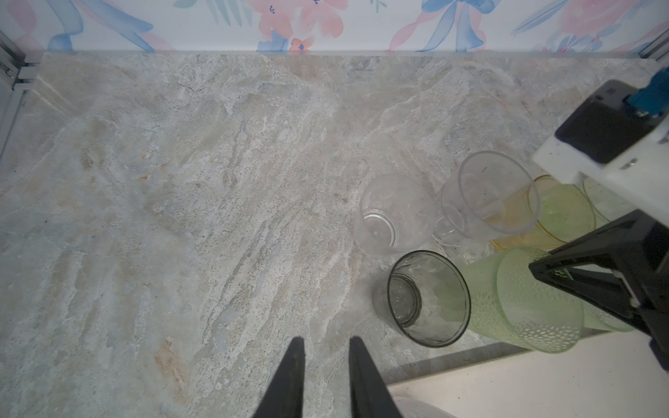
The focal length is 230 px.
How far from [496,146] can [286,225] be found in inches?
13.62

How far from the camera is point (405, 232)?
0.300m

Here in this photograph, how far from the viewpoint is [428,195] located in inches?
12.79

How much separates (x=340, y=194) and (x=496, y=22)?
0.431 metres

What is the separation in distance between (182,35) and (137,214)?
0.277 m

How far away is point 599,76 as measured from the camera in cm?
45.5

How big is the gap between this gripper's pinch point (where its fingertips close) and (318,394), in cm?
18.3

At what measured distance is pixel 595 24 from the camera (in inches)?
18.11

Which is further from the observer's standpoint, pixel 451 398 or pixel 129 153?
pixel 129 153

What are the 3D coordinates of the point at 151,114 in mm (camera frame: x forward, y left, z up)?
(320, 242, 127)

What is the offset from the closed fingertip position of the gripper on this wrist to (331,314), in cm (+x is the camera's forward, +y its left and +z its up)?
(16.8, -0.3, -5.3)

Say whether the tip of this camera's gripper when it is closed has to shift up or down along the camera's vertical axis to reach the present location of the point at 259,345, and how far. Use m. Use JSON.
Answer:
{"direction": "down", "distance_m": 0.076}

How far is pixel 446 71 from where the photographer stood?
16.25 inches

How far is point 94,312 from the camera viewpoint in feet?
0.779

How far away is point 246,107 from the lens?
34.2 cm

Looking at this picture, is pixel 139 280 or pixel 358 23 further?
pixel 358 23

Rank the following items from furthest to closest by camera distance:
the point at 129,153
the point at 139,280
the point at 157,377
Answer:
the point at 129,153, the point at 139,280, the point at 157,377

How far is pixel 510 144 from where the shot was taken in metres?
0.375

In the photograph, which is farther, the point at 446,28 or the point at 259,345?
the point at 446,28

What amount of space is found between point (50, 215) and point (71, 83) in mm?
185

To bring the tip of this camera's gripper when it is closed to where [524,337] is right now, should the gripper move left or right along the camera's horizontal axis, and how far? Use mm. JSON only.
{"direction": "right", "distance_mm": 148}

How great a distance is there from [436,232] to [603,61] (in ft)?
1.782

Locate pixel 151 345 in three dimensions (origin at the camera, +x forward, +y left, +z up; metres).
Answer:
(0.234, 0.178, -0.122)

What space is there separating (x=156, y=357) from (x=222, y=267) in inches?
3.79

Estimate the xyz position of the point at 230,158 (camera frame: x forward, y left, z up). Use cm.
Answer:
(31.2, 13.1, 6.8)

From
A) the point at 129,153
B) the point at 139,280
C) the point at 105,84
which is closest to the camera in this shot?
the point at 139,280

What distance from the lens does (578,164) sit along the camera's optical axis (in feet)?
0.469
